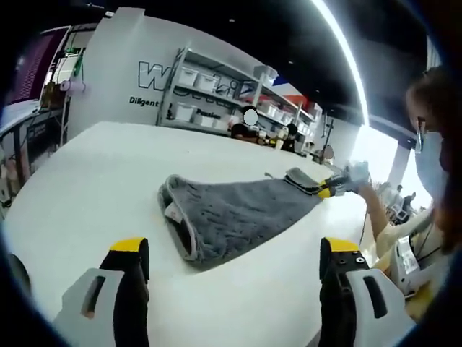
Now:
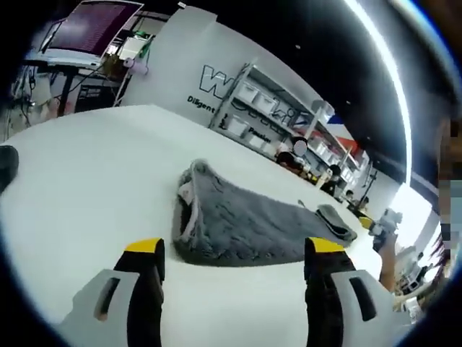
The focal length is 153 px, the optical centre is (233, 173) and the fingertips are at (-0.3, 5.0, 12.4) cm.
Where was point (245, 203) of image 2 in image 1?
[222, 197]
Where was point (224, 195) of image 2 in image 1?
[203, 199]
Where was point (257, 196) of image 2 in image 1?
[230, 186]
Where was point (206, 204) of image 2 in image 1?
[193, 215]
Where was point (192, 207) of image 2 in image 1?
[187, 227]
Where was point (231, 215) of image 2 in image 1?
[216, 216]
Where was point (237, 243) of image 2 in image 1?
[233, 239]
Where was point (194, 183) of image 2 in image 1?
[176, 202]
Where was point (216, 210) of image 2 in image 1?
[203, 217]
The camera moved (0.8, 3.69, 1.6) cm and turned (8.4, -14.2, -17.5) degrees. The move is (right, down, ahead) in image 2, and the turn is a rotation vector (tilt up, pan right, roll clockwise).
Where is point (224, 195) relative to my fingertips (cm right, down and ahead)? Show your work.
Match in image 1: (203, 199)
Lens distortion: small
Without the rotation = (203, 199) rotated by (-8.4, 14.2, 17.5) degrees = (231, 217)
Disparity in y = 217 − 195 = 22 px
Pixels from centre = 217 − 173 = 44 px
Depth = (focal length × move down − pixels from centre × move ahead) / disparity = (153 × 3.69 − 44 × 1.6) / 22 = (564.57 − 70.4) / 22 = 494.17 / 22 = 22.5 cm
Right of the camera = (x − centre x) × depth / focal length = (224 − 233) × 22.5 / 153 = -1.3 cm
Down from the camera = (y − centre y) × depth / focal length = (195 − 173) × 22.5 / 153 = 3.2 cm
Offset = (right, down, depth) − fingertips = (-1.3, 3.2, 22.5) − (-0.3, 5.0, 12.4) = (-1.0, -1.8, 10.1) cm
Is that point where the fingertips would close? no
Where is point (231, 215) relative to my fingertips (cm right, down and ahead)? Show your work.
Match in image 1: (216, 216)
Lens distortion: small
Without the rotation = (216, 216) rotated by (-8.4, 14.2, 17.5) degrees = (237, 239)
Disparity in y = 239 − 215 = 24 px
Pixels from centre = 239 − 173 = 66 px
Depth = (focal length × move down − pixels from centre × move ahead) / disparity = (153 × 3.69 − 66 × 1.6) / 24 = (564.57 − 105.6) / 24 = 458.97 / 24 = 19.1 cm
Right of the camera ≈ -0.3 cm
Down from the camera ≈ 5.4 cm
Offset = (right, down, depth) − fingertips = (-0.3, 5.4, 19.1) − (-0.3, 5.0, 12.4) = (0.0, 0.4, 6.7) cm
Is that point where the fingertips would close? no
